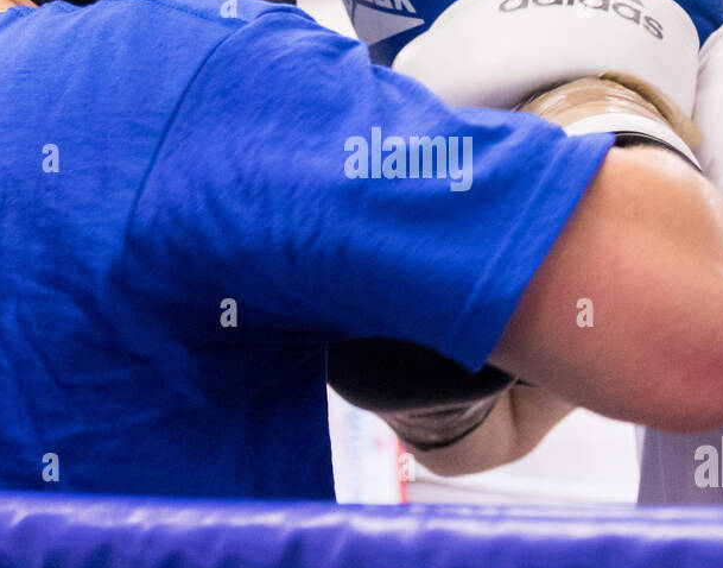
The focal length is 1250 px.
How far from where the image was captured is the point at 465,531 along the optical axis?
19.0 inches

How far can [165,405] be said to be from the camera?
721mm

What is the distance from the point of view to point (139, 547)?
20.7 inches

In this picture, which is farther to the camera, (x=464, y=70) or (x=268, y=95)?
(x=464, y=70)

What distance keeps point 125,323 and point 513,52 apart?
335 millimetres

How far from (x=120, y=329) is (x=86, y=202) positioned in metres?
0.07

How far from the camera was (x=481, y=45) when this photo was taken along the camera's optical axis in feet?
2.85

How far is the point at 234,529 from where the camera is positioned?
1.69 feet

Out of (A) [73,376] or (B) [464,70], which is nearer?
(A) [73,376]

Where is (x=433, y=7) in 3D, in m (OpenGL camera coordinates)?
(0.06, 0.22, -0.99)

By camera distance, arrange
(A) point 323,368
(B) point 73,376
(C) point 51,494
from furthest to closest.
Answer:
(A) point 323,368 > (B) point 73,376 > (C) point 51,494

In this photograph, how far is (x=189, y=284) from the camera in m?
0.67

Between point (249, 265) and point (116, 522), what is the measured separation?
157 millimetres

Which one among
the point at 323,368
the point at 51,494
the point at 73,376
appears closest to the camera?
the point at 51,494

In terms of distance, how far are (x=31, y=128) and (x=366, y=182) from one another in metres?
0.20

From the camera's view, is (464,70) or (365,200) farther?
(464,70)

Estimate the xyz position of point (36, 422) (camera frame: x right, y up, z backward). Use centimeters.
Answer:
(-18, -8, -70)

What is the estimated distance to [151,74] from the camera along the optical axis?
0.68m

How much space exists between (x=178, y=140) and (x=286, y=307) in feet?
0.34

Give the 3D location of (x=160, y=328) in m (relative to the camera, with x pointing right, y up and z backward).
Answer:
(-0.11, -0.02, -0.70)

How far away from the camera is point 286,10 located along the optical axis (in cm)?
71

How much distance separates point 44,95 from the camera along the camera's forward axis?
0.70 m

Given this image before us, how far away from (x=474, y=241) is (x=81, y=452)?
25cm
